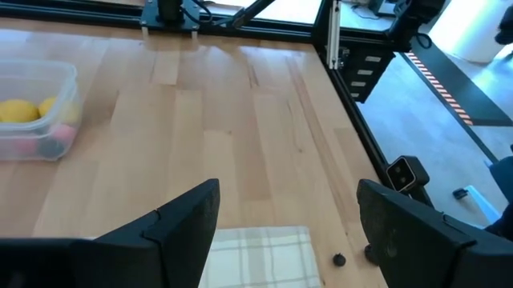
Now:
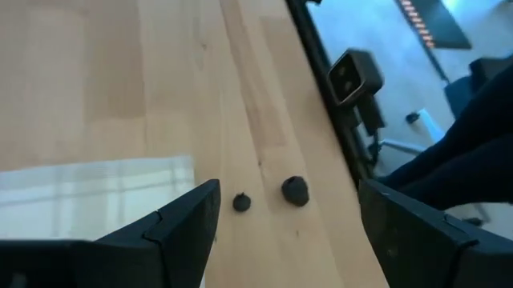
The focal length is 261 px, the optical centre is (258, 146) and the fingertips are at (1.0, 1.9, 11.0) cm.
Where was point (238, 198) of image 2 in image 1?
[336, 256]
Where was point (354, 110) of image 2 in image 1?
[409, 196]
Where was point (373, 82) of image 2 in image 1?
[422, 178]
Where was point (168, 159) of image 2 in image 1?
[294, 227]
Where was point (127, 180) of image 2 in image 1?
[273, 239]
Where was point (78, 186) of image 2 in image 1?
[248, 242]
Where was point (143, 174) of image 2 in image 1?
[281, 236]
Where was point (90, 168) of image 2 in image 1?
[252, 230]
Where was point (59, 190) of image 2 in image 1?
[239, 244]
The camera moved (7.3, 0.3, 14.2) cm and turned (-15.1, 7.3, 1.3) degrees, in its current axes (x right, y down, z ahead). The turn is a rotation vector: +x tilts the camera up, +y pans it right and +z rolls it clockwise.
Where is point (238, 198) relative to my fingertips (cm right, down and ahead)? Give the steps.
In image 1: (336, 256)
Lens distortion: small
Corrected for the turn = (336, 256) rotated by (15.1, -7.3, -1.3) degrees = (298, 178)
Disparity in x = 298 - 238 = 60 px
Pixels from centre = 298 - 258 = 40 px
Depth = (focal length × move right - pixels from centre × move ahead) / disparity = (261 × 7.3 - 40 × 14.2) / 60 = (1905.3 - 568) / 60 = 1337.3 / 60 = 22.3 cm
Right of the camera = (x - centre x) × depth / focal length = (238 - 258) × 22.3 / 261 = -1.7 cm
Down from the camera = (y - centre y) × depth / focal length = (198 - 146) × 22.3 / 261 = 4.4 cm
From the fingertips = (right, down, depth) - fingertips = (-1.7, 4.4, 22.3) - (1.0, 1.9, 11.0) = (-2.7, 2.5, 11.3) cm
Between the fingers? no
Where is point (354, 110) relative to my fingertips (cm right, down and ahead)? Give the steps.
In image 1: (409, 196)
Lens distortion: small, but the parallax is too slight for a reliable depth
Depth ≈ 28.7 cm
Right of the camera = (x - centre x) × depth / focal length = (354 - 258) × 28.7 / 261 = 10.6 cm
Down from the camera = (y - centre y) × depth / focal length = (110 - 146) × 28.7 / 261 = -4.0 cm
From the fingertips = (right, down, depth) - fingertips = (10.6, -4.0, 28.7) - (1.0, 1.9, 11.0) = (9.6, -5.9, 17.7) cm
Between the fingers? no
